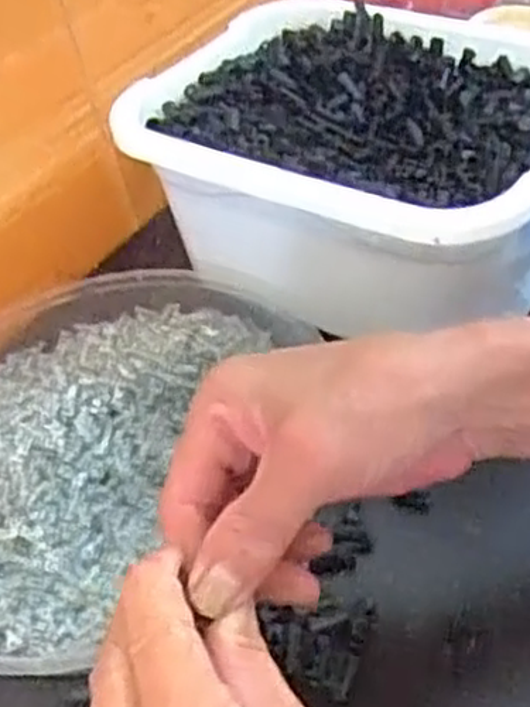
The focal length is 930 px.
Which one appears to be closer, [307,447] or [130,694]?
[130,694]

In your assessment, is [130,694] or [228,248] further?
[228,248]

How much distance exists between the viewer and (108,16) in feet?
1.93

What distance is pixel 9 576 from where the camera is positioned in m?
0.44

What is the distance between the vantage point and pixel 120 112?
19.85 inches

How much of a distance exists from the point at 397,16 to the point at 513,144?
0.13 metres

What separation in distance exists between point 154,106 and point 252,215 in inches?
4.08

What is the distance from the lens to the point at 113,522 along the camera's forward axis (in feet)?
1.47

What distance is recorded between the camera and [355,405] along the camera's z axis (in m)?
0.31

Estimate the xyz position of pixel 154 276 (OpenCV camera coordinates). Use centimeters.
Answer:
(-6.4, -4.6, 55.7)

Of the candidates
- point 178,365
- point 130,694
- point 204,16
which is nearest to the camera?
point 130,694

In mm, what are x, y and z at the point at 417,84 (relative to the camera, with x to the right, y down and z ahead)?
(92, -163, 543)

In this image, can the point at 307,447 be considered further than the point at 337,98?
No

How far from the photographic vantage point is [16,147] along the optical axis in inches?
21.47

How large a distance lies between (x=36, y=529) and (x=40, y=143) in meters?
0.23

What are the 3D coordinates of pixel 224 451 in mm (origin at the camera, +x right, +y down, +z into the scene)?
(-14, 34, 332)

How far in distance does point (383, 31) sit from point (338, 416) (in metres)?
0.33

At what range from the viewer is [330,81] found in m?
0.56

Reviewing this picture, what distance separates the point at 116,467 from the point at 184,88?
23.4 cm

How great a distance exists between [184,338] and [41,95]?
172 mm

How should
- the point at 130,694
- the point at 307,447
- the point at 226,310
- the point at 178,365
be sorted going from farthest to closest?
the point at 226,310
the point at 178,365
the point at 307,447
the point at 130,694

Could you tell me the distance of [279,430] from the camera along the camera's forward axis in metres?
0.32

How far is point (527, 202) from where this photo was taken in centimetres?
41.2
